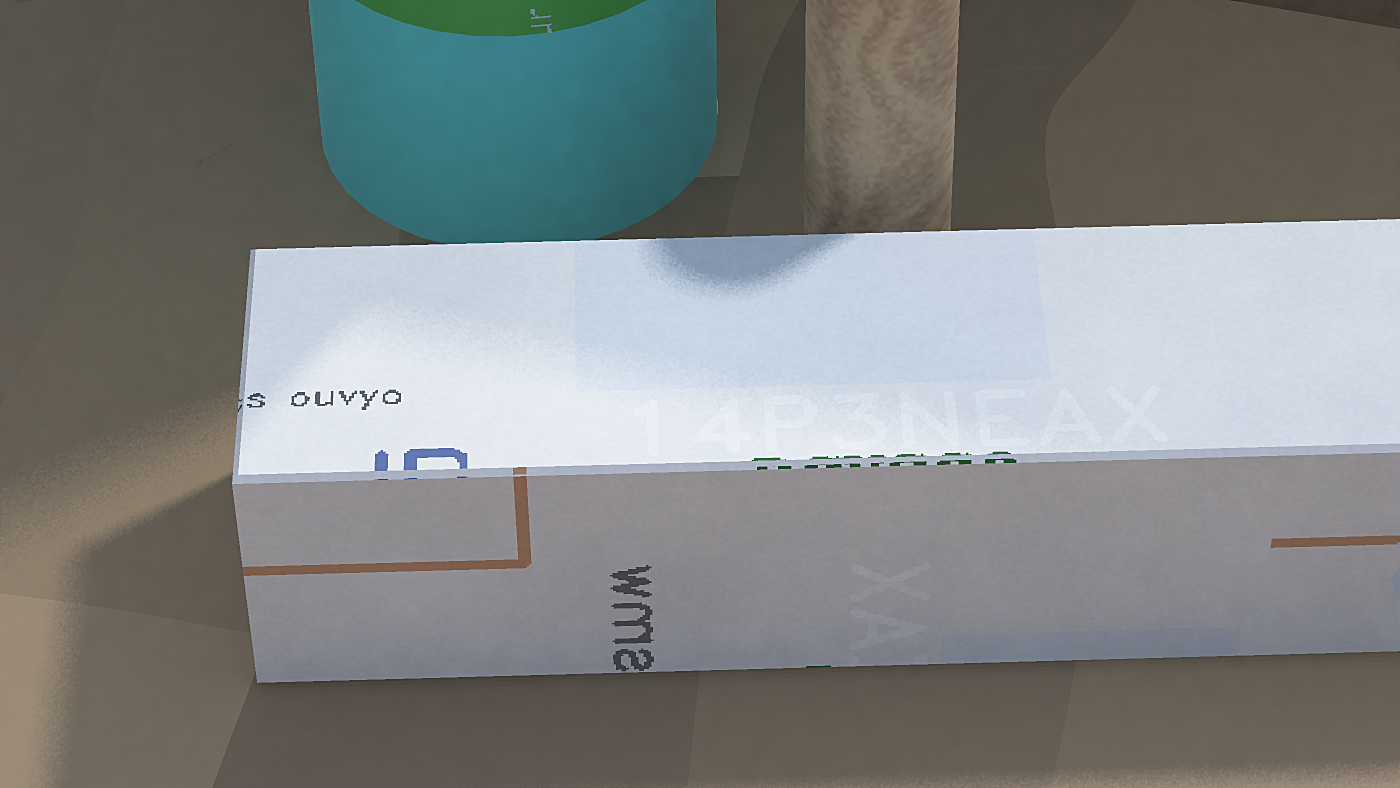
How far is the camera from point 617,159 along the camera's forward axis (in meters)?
0.590

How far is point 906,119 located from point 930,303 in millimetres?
25

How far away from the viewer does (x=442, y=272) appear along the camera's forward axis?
53.5 centimetres

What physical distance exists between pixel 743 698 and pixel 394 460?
0.058 m

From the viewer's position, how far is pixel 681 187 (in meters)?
0.605

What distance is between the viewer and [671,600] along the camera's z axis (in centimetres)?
52.5

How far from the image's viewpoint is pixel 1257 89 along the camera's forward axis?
2.038 ft

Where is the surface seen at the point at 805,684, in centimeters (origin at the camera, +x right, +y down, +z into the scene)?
(1.4, 3.8, 53.4)

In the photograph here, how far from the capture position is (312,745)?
52.7cm

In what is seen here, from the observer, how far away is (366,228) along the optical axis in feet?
1.969

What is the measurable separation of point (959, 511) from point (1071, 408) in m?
0.019

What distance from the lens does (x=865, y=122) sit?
536 mm

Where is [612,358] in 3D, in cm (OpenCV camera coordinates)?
(-1.1, -0.5, 52.3)

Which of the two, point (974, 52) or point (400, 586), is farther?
point (974, 52)

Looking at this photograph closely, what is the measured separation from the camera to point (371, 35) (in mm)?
577

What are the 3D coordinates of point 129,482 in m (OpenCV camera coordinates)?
(-0.079, 0.012, 0.562)

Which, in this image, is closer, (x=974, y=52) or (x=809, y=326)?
(x=809, y=326)

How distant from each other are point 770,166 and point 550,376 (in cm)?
9.9

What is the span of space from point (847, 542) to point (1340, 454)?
63mm

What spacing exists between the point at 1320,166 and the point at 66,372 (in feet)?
0.614
